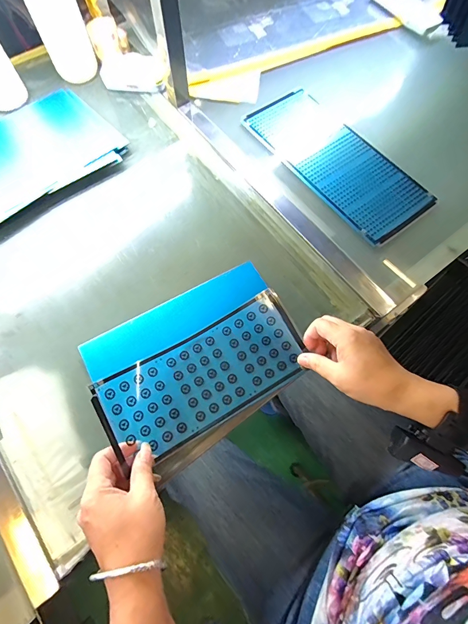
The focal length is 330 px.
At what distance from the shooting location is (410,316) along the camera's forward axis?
1.356m

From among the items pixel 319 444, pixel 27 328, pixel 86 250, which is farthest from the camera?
pixel 319 444

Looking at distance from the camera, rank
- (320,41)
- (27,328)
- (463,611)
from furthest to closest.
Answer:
1. (320,41)
2. (27,328)
3. (463,611)

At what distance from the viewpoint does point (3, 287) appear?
0.447m

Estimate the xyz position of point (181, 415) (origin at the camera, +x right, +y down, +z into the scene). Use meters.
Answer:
(-0.062, 0.122, 0.385)

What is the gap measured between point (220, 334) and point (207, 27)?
62.8 centimetres

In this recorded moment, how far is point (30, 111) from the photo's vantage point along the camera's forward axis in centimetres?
55.4

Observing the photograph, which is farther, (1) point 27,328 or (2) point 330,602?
(1) point 27,328

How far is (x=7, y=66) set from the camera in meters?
0.521

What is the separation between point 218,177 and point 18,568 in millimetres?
548

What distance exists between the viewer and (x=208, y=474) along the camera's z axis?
20.33 inches

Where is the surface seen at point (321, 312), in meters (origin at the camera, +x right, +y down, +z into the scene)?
(0.120, 0.001, 0.446)

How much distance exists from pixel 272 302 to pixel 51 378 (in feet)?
0.967

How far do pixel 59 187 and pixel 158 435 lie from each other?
1.303 feet

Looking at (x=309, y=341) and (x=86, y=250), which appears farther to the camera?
(x=86, y=250)

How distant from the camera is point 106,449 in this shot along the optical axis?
33.2 centimetres

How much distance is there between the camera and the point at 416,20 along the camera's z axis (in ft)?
2.112

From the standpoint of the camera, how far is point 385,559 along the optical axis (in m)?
0.315

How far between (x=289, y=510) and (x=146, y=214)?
496 mm

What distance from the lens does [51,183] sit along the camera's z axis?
1.630 feet

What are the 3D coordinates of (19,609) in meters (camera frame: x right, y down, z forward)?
(-0.209, 0.291, 0.318)

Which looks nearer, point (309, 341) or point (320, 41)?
point (309, 341)

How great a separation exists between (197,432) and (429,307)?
1.230 m
